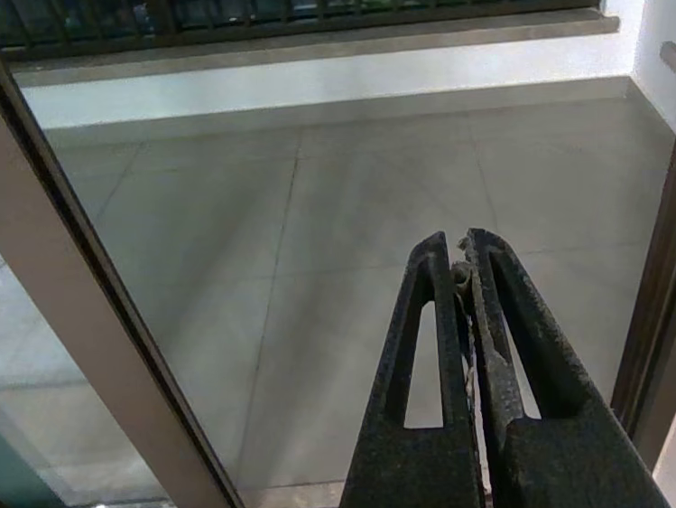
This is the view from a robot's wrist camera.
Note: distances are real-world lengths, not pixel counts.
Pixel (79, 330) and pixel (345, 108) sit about 156 centimeters from each other.
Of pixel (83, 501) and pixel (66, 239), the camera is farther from pixel (83, 501).
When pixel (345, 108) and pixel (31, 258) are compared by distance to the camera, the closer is pixel (31, 258).
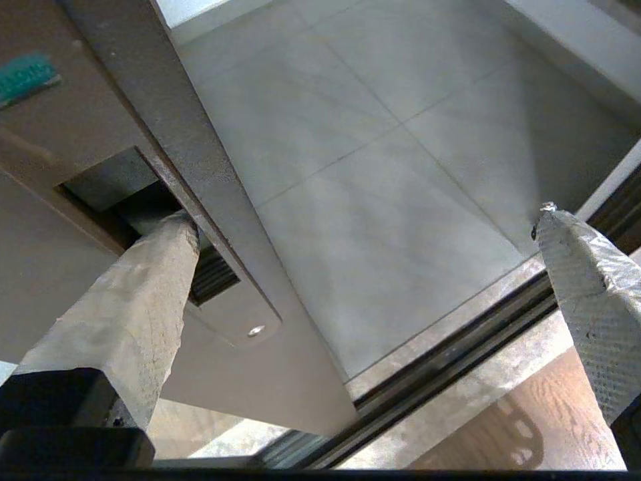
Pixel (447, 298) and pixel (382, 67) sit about 80 centimeters from each other.
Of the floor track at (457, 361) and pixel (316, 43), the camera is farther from pixel (316, 43).
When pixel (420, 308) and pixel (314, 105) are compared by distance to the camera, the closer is pixel (420, 308).
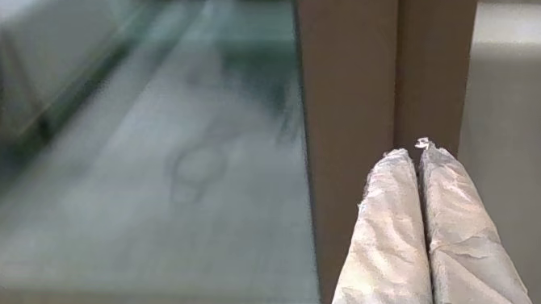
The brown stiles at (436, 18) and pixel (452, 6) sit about 2 centimeters from each other.
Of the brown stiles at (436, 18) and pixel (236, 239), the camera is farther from pixel (236, 239).
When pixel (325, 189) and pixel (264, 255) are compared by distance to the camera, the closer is pixel (325, 189).
